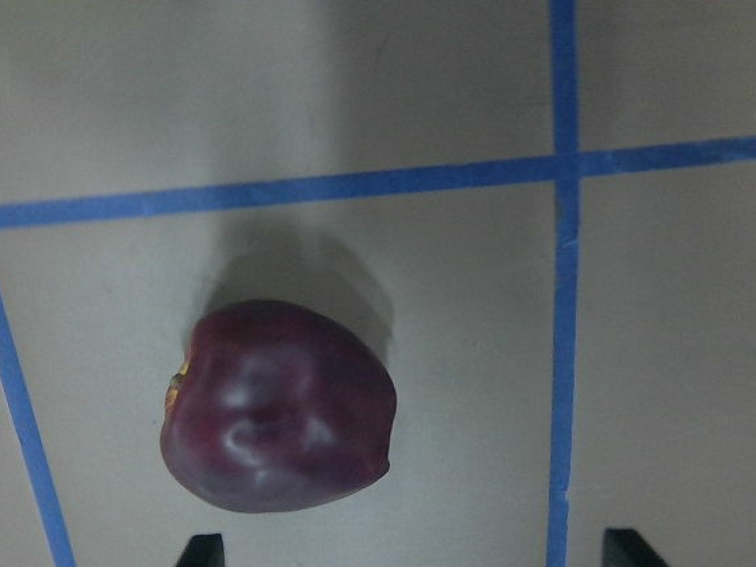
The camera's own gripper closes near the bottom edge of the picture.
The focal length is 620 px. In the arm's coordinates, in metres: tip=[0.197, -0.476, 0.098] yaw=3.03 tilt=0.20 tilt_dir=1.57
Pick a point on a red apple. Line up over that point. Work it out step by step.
Red apple: pixel (282, 403)
Where the gripper would land: (390, 412)
Offset right in the image ≈ -0.038 m
Offset up in the image ≈ 0.014 m
Image right, in the arm's axes = (cos(yaw), sin(yaw)) = (cos(3.03), sin(3.03)) = (-0.994, 0.111)
Image up, in the arm's axes = (-sin(yaw), cos(yaw)) = (-0.111, -0.994)
Move = offset right × image right + offset up × image up = -0.038 × (-0.994, 0.111) + 0.014 × (-0.111, -0.994) = (0.036, -0.018) m
New position = tip + move = (0.197, -0.476) + (0.036, -0.018) = (0.233, -0.494) m
Distance to move = √(0.036² + (-0.018)²) = 0.040 m
Lined up before the move (within 0.02 m)? 0.040 ≥ 0.02, so no
